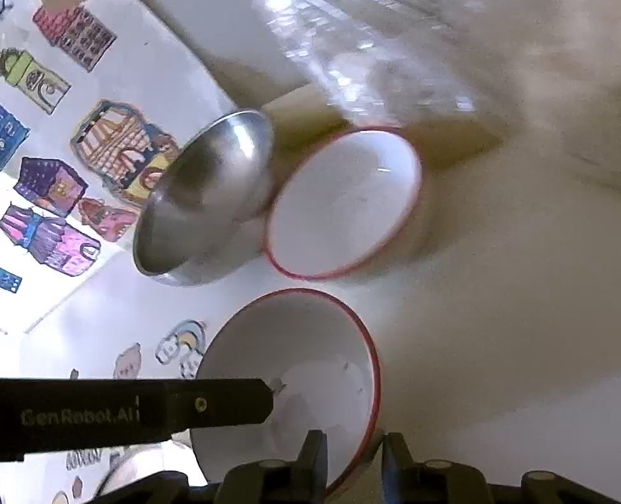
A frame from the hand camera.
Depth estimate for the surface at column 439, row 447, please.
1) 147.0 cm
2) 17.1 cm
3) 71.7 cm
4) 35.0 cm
2) 17.1 cm
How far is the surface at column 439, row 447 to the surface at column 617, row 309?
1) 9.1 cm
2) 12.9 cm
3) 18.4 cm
1) 9.1 cm
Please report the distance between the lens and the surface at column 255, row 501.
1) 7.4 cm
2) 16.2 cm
1) 7.4 cm
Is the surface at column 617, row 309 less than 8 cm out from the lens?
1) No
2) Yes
1) No
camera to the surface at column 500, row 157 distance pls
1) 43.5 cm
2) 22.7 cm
2) 22.7 cm
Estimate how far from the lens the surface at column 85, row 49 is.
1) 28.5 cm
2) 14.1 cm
1) 28.5 cm
